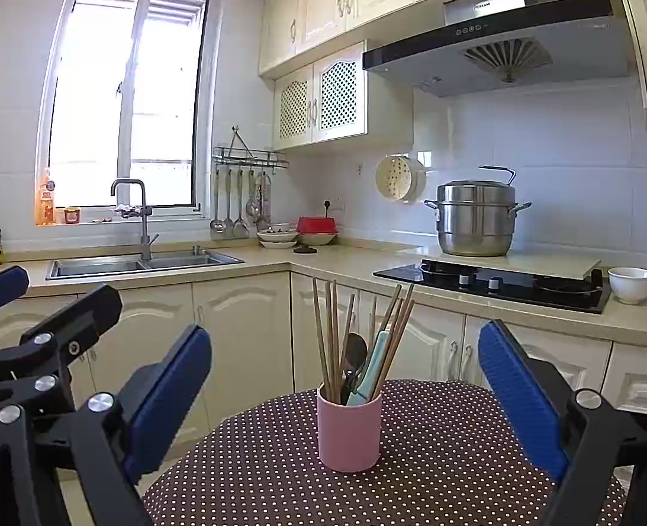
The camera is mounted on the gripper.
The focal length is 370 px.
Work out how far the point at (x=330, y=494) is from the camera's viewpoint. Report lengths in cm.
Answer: 38.8 cm
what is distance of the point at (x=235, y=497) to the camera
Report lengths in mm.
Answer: 373 mm
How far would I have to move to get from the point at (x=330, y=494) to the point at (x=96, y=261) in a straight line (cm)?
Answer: 130.8 cm
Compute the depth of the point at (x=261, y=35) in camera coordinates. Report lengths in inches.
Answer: 66.1 in
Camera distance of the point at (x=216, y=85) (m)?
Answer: 1.616 m
